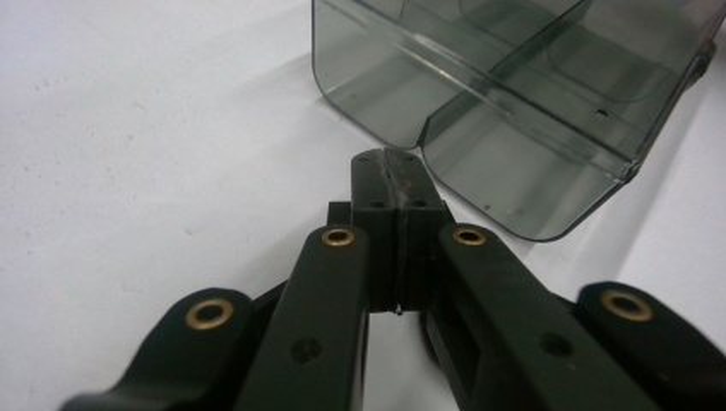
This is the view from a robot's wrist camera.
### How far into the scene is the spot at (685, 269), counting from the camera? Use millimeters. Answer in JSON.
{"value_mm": 142}

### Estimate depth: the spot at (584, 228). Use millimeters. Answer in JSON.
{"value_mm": 147}

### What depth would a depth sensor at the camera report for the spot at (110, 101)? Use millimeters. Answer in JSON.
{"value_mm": 151}

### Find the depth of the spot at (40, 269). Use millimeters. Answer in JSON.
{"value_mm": 109}

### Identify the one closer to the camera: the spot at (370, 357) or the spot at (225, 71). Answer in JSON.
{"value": "spot at (370, 357)"}

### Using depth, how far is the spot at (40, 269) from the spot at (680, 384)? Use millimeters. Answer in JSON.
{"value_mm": 150}

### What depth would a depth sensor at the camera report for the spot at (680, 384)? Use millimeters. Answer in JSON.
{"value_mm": 49}

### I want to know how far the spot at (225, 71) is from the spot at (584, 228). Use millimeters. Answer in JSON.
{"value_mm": 170}

